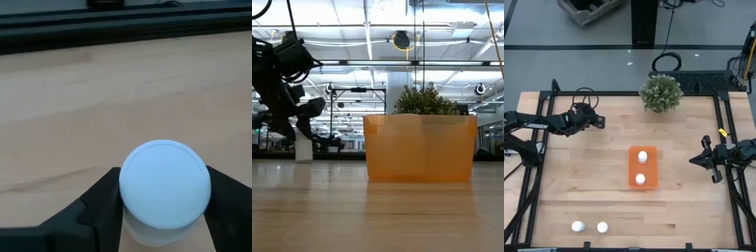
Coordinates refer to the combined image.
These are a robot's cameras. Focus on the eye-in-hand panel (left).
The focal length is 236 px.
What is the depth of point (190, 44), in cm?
23.1
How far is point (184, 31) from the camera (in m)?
0.233
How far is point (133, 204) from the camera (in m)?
0.079
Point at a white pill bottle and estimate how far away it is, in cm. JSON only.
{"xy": [164, 182], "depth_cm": 8.4}
